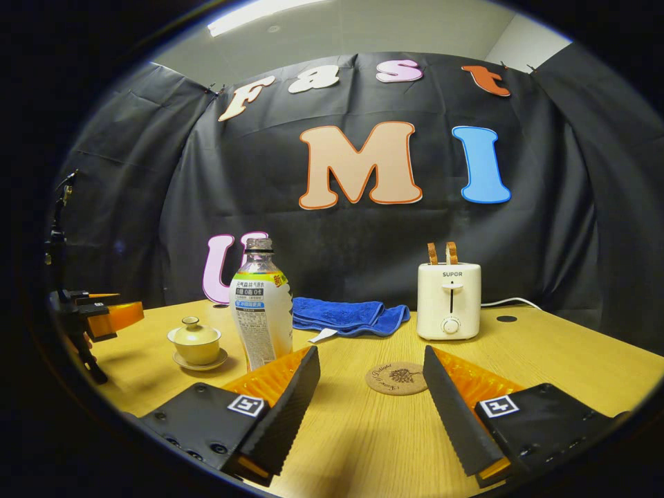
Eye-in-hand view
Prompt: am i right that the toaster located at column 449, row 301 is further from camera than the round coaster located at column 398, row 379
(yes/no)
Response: Yes

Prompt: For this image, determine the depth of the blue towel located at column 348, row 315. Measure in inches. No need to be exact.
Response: Roughly 23 inches

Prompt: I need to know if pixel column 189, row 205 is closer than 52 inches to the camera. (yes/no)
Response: Yes

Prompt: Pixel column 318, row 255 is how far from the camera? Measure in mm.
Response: Roughly 707 millimeters

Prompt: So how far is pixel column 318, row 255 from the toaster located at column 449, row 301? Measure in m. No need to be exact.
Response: Roughly 0.45 meters

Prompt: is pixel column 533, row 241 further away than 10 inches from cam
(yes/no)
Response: Yes

